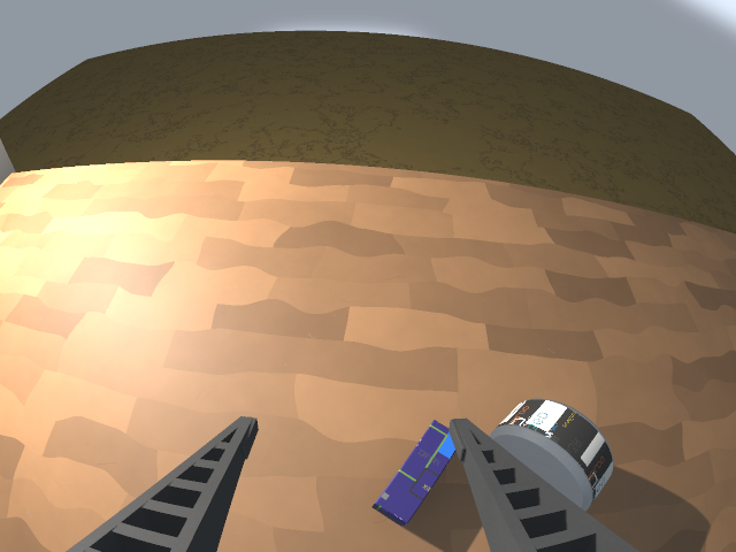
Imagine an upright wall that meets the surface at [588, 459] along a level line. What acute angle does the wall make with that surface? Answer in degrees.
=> 76
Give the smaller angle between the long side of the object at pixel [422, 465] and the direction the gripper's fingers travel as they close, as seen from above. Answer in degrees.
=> 53
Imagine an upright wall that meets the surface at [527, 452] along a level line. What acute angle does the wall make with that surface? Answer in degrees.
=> 0
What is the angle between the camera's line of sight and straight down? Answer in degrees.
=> 41
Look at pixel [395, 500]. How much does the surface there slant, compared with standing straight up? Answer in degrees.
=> 90
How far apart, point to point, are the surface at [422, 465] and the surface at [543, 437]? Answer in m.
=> 0.08
